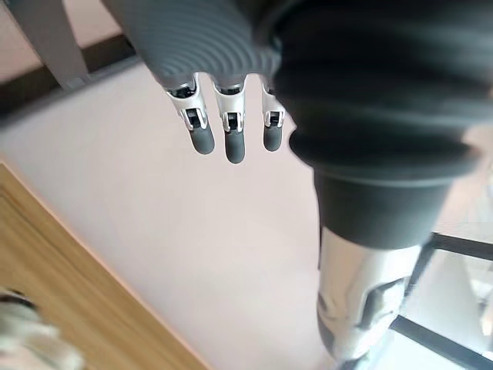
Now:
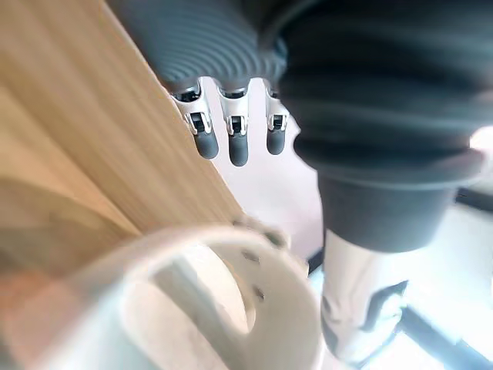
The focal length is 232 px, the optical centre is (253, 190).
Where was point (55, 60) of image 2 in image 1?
out of view
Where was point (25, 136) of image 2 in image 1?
out of view
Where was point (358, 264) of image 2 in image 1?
on the gripper
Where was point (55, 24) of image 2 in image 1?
out of view
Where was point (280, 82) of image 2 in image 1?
on the gripper
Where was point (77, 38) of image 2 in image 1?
out of view
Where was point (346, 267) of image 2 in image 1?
on the gripper
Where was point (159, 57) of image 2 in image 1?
on the gripper
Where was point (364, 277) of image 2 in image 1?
on the gripper
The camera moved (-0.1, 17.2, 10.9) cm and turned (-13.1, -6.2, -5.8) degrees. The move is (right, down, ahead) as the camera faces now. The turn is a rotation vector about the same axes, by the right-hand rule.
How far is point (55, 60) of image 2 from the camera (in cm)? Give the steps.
In image 1: out of view, so can't triangulate
Depth ≈ 10.8 cm
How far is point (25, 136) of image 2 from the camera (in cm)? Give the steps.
In image 1: out of view, so can't triangulate
Depth ≈ 10.8 cm
